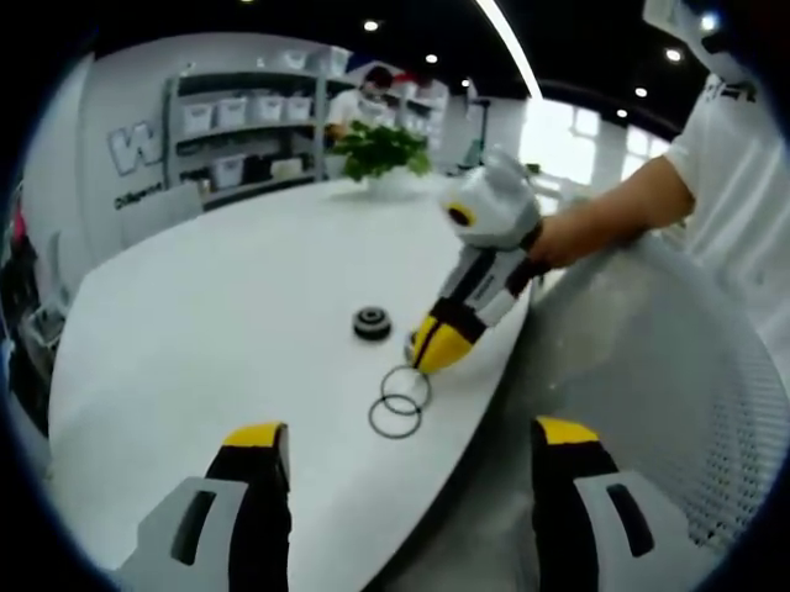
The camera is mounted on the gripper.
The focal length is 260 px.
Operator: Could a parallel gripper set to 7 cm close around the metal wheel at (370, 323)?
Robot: Yes.
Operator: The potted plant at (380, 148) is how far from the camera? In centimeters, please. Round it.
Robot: About 77 cm.
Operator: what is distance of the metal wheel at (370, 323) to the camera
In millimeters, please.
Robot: About 281 mm.
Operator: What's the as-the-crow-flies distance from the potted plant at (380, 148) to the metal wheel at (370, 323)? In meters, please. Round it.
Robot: About 0.73 m.
